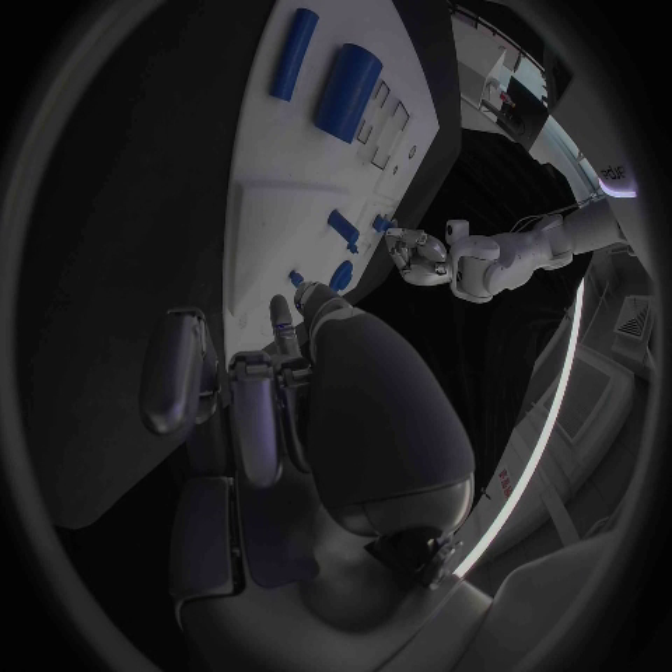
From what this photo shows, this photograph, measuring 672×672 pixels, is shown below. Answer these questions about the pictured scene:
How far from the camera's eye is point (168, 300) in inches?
4.90

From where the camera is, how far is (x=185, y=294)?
13.6 cm

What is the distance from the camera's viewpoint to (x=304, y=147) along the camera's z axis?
129 millimetres

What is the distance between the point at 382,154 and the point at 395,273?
793 millimetres

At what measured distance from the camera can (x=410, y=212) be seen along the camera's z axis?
19.09 inches

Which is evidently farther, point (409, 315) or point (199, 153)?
point (409, 315)

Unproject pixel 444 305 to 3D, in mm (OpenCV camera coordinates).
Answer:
(584, -123, 862)

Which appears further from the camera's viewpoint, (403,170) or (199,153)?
(403,170)

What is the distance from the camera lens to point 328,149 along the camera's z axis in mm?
146

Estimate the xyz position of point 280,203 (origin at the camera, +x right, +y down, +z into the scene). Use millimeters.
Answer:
(-41, -87, 137)

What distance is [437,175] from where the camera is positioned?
0.450 meters

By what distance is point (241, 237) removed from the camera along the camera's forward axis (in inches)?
5.08

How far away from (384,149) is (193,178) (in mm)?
196

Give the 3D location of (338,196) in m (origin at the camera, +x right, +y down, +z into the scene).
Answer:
(0.008, -0.122, 0.186)

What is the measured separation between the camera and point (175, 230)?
0.100 meters

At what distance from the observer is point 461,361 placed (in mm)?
828

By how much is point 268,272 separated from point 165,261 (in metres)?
0.096

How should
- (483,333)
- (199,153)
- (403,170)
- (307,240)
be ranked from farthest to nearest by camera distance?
(483,333) > (403,170) > (307,240) > (199,153)

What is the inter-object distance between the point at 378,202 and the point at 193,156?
0.275 m

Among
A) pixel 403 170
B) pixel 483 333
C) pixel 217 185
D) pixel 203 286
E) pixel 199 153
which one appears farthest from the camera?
pixel 483 333

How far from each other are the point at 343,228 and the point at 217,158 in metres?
0.135

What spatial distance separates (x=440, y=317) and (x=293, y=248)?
0.900 m

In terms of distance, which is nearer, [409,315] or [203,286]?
[203,286]
